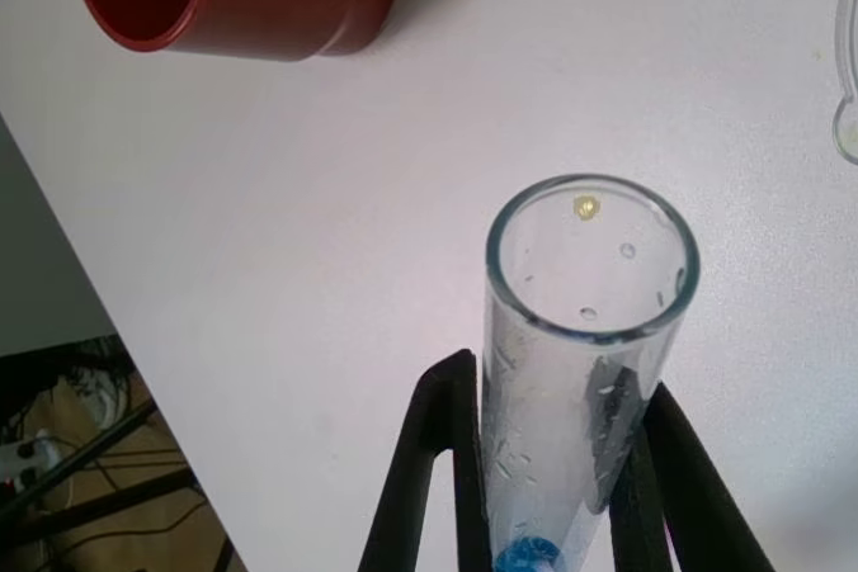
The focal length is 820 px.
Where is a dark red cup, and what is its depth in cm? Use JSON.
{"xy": [240, 4], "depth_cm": 25.6}
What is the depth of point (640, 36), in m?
0.26
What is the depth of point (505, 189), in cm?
30.6
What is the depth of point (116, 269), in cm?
47.5
